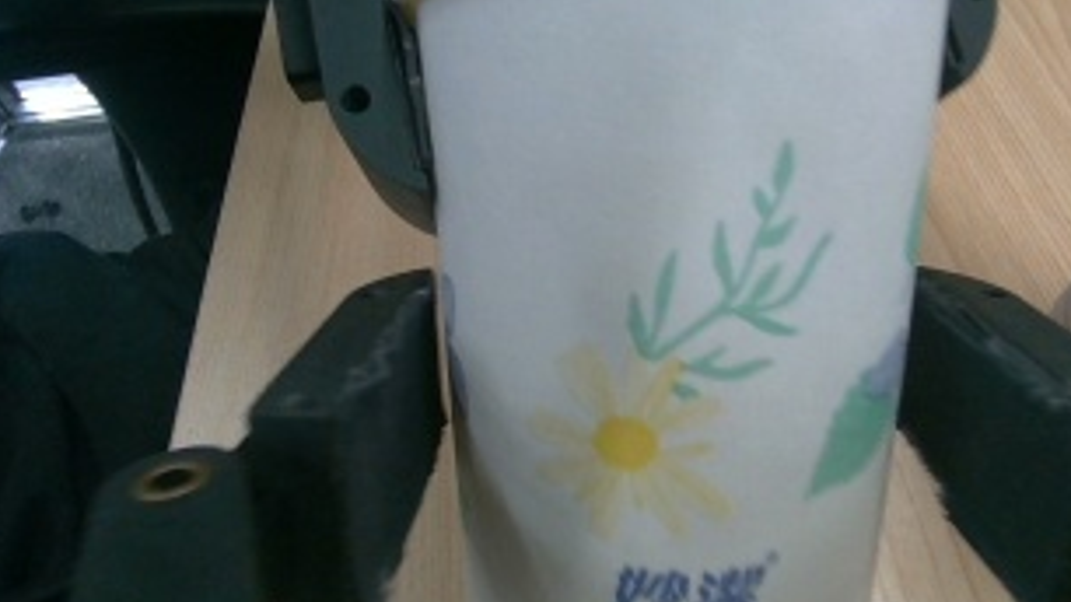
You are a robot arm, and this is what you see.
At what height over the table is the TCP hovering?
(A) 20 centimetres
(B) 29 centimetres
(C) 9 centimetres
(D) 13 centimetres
(C)
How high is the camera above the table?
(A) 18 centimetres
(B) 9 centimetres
(A)
